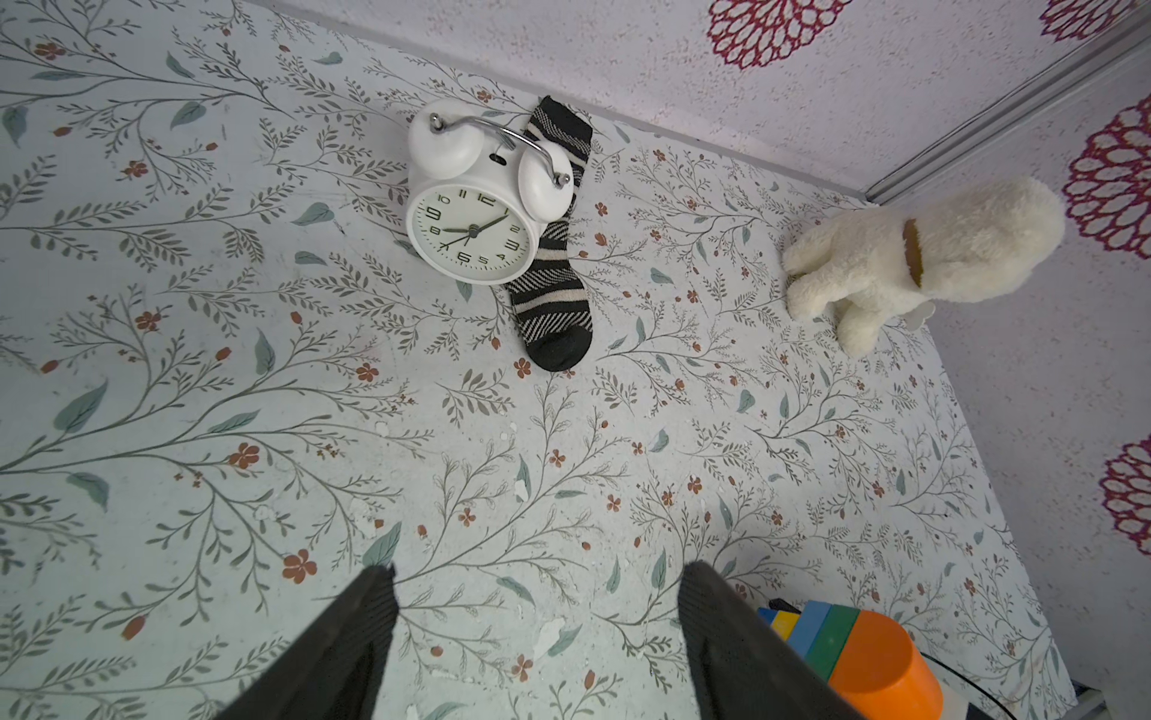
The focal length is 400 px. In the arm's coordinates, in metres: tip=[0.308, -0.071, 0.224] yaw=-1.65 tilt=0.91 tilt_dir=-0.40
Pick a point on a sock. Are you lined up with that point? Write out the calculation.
Sock: at (549, 296)
Going straight down, the gripper lands at: (432, 547)
Error right in the image ≈ 0.083 m
Error up in the image ≈ 0.200 m
Image right, in the arm's axes = (cos(yaw), sin(yaw)) = (cos(-1.65), sin(-1.65)) = (-0.079, -0.997)
Image up, in the arm's axes = (-sin(yaw), cos(yaw)) = (0.997, -0.079)
Move = error right * image right + error up * image up = 0.083 * (-0.079, -0.997) + 0.200 * (0.997, -0.079) = (0.193, -0.099) m
New position = tip + move = (0.308, -0.071) + (0.193, -0.099) = (0.501, -0.170) m
Length of the move = sqrt(0.193^2 + (-0.099)^2) = 0.217 m
Lined up (within 0.02 m)? 0.217 >= 0.02, so no
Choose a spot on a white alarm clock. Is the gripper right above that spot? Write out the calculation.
White alarm clock: at (489, 181)
Going straight down, the gripper lands at: (432, 547)
Error right in the image ≈ 0.001 m
Error up in the image ≈ 0.212 m
Image right, in the arm's axes = (cos(yaw), sin(yaw)) = (cos(-1.65), sin(-1.65)) = (-0.079, -0.997)
Image up, in the arm's axes = (-sin(yaw), cos(yaw)) = (0.997, -0.079)
Move = error right * image right + error up * image up = 0.001 * (-0.079, -0.997) + 0.212 * (0.997, -0.079) = (0.211, -0.018) m
New position = tip + move = (0.308, -0.071) + (0.211, -0.018) = (0.519, -0.089) m
Length of the move = sqrt(0.211^2 + (-0.018)^2) = 0.212 m
Lined up (within 0.02 m)? 0.212 >= 0.02, so no
